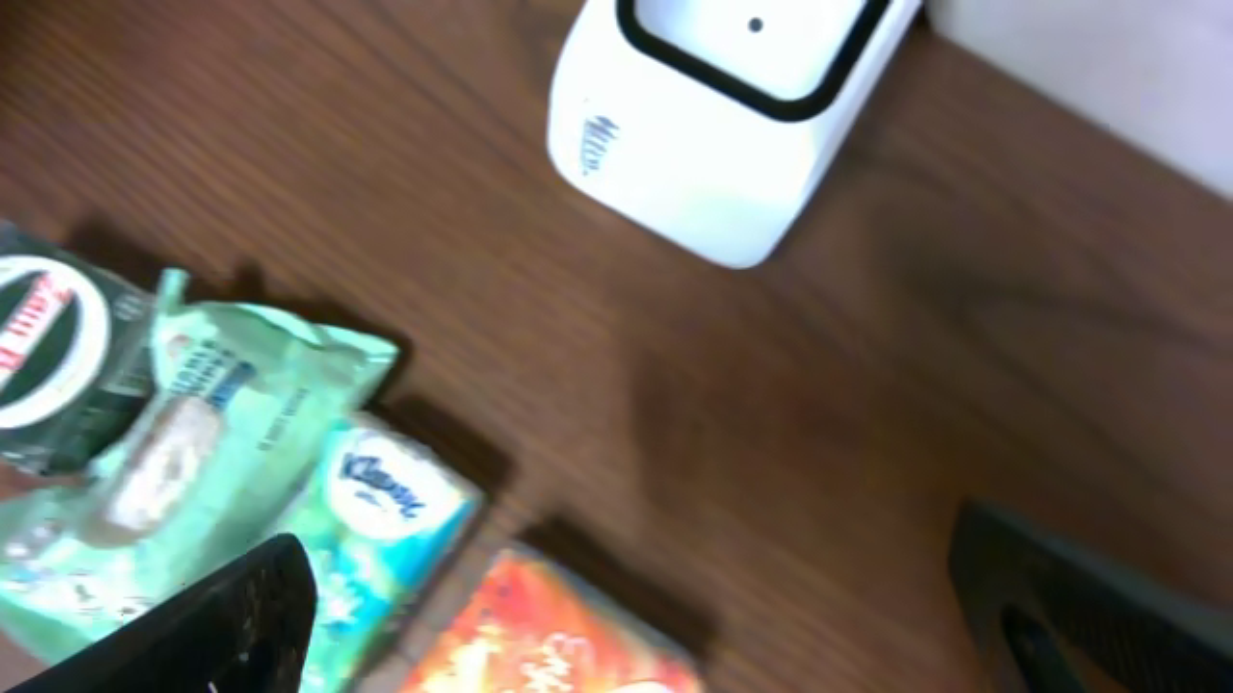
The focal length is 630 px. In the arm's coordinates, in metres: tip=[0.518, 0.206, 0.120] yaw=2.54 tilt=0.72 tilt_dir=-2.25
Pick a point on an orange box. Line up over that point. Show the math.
Orange box: at (561, 645)
Where the gripper would land: (586, 549)
Offset right in the picture ≈ -0.007 m
Offset up in the picture ≈ -0.025 m
Picture right, in the arm's axes = (cos(yaw), sin(yaw)) = (cos(2.54), sin(2.54)) = (-0.824, 0.566)
Picture up, in the arm's axes = (-sin(yaw), cos(yaw)) = (-0.566, -0.824)
Move = offset right * picture right + offset up * picture up = -0.007 * (-0.824, 0.566) + (-0.025) * (-0.566, -0.824) = (0.020, 0.017) m
New position = tip + move = (0.518, 0.206) + (0.020, 0.017) = (0.538, 0.223) m
Length of the move = sqrt(0.020^2 + 0.017^2) = 0.026 m
Lined up to begin with (within 0.02 m)? 0.026 >= 0.02, so no
